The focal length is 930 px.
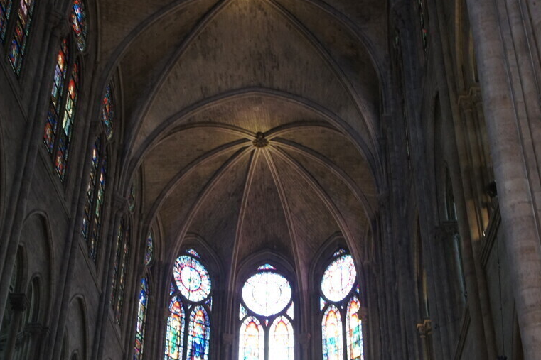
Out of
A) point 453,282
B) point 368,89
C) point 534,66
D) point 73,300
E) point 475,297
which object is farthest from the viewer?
point 368,89

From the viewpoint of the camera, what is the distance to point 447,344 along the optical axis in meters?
14.6

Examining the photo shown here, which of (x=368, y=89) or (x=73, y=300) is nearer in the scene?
(x=73, y=300)

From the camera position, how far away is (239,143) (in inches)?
1154

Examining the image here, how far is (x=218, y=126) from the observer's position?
2859 cm

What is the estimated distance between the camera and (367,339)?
2875 cm

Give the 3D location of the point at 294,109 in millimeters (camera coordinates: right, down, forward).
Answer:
(726, -2118, 28066)

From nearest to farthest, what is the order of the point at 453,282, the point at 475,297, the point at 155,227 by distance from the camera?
1. the point at 475,297
2. the point at 453,282
3. the point at 155,227

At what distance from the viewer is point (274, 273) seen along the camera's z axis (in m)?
32.6

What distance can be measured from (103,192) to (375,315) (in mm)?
9264

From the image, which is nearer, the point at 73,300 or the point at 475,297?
the point at 475,297

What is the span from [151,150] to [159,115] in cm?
165

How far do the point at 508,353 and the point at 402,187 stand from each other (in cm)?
1073

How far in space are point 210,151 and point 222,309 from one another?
557 centimetres

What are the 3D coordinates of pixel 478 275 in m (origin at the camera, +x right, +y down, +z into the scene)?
(2.64, 1.21, 12.00)

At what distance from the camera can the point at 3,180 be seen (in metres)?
16.3

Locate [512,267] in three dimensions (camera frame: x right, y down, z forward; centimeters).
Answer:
(193, 69, 750)

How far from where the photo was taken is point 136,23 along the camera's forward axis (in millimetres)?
23948

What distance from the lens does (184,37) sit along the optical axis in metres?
25.4

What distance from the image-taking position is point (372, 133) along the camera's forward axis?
1000 inches

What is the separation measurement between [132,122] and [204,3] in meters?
3.86

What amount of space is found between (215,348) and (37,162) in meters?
14.1

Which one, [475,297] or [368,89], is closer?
[475,297]
